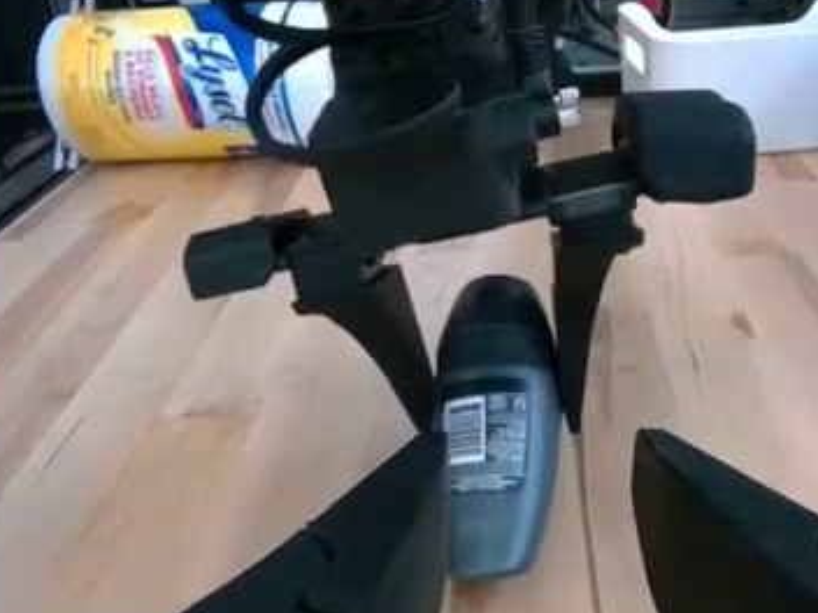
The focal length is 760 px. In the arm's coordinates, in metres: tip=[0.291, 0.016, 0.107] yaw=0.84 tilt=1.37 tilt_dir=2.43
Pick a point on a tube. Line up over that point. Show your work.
Tube: at (493, 428)
Going straight down, the gripper lands: below the picture
Gap right in the picture ≈ -0.015 m
Gap up in the picture ≈ 0.108 m
Picture right, in the arm's axes = (cos(yaw), sin(yaw)) = (cos(0.84), sin(0.84)) = (0.667, 0.745)
Picture up, in the arm's axes = (-sin(yaw), cos(yaw)) = (-0.745, 0.667)
Move = gap right × picture right + gap up × picture up = -0.015 × (0.667, 0.745) + 0.108 × (-0.745, 0.667) = (-0.090, 0.061) m
New position = tip + move = (0.291, 0.016) + (-0.090, 0.061) = (0.201, 0.077) m
Length of the move = √((-0.090)² + 0.061²) = 0.109 m
Lined up already (within 0.02 m)? 0.109 ≥ 0.02, so no
